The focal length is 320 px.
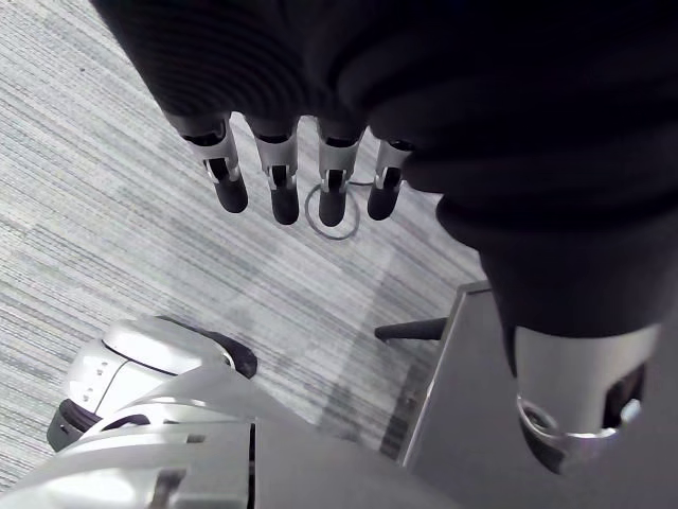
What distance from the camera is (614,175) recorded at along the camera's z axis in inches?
1.62

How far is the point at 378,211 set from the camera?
161 mm

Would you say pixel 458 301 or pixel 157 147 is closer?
pixel 458 301

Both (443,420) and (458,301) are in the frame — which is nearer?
(443,420)

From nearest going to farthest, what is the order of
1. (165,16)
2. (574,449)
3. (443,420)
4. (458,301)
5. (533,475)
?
(165,16) < (574,449) < (533,475) < (443,420) < (458,301)

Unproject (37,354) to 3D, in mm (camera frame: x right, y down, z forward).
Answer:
(-464, 137, 471)

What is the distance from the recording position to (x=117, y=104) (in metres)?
0.558

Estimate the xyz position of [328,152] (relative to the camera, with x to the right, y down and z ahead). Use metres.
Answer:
(-0.008, -0.042, 0.122)

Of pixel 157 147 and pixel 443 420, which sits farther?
pixel 157 147

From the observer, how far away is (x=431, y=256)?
0.815 metres

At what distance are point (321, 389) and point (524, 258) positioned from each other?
65.6 centimetres

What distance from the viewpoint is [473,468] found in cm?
30.7

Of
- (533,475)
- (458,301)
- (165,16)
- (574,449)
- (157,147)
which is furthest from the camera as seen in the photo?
(157,147)

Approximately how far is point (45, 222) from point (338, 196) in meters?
0.582

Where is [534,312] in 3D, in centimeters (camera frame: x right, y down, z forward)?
(3.5, 0.9, 6.1)

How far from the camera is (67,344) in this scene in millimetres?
488

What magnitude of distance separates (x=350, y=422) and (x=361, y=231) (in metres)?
0.412

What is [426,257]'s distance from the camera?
0.808 m

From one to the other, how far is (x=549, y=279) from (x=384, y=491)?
0.244 ft

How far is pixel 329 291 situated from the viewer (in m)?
0.687

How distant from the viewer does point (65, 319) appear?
490mm

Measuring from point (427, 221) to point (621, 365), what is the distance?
2.589 ft

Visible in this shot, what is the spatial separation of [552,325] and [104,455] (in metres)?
0.113
